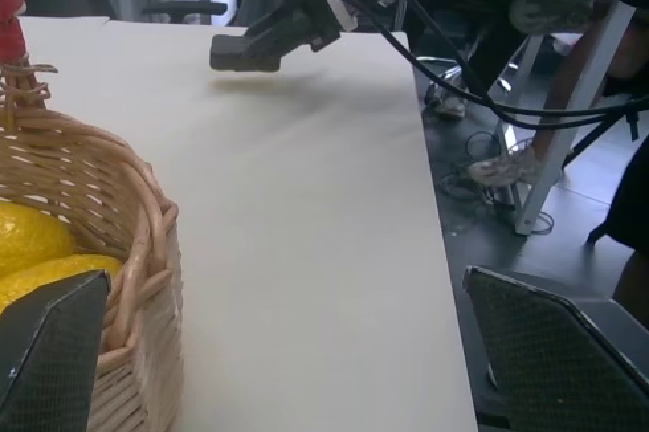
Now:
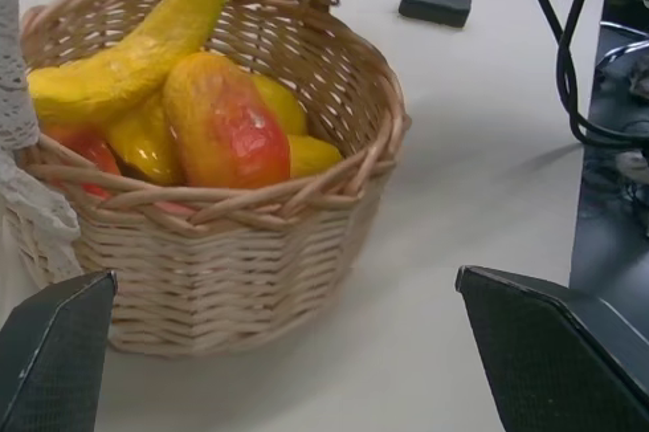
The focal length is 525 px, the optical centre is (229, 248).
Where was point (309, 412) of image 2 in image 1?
out of view
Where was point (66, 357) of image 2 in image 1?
on the gripper
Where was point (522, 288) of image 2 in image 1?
on the gripper
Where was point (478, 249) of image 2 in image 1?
[323, 329]
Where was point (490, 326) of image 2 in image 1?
on the gripper
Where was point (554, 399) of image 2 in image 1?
on the gripper
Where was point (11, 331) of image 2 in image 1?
on the gripper
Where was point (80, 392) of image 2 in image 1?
on the gripper
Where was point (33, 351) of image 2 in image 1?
on the gripper
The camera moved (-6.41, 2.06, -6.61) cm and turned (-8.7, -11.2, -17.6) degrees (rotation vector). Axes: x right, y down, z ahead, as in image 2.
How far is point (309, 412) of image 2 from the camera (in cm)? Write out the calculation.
Match in image 1: out of view, so can't triangulate
Depth ≈ 23.2 cm
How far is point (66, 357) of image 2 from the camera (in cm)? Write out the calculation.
Match in image 1: it moves with the camera, so can't triangulate
Depth ≈ 7.4 cm
